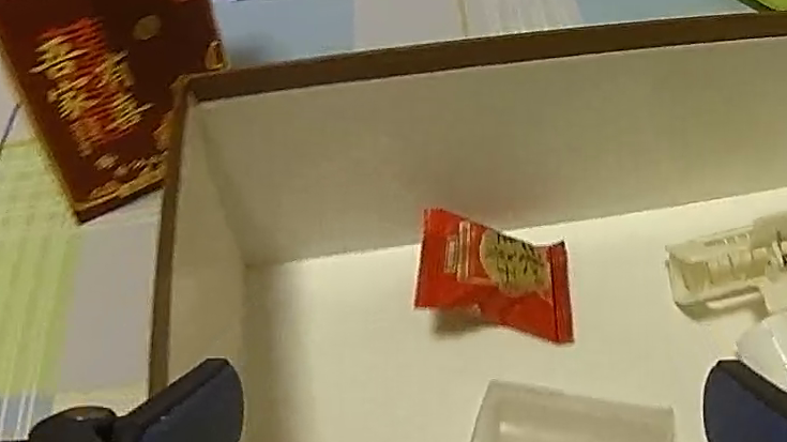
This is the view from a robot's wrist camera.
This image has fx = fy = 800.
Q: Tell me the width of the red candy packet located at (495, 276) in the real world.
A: Looks like 3.7 cm.
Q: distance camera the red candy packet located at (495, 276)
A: I'd say 32.4 cm.
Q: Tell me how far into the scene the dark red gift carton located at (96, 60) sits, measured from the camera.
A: The depth is 31.7 cm.
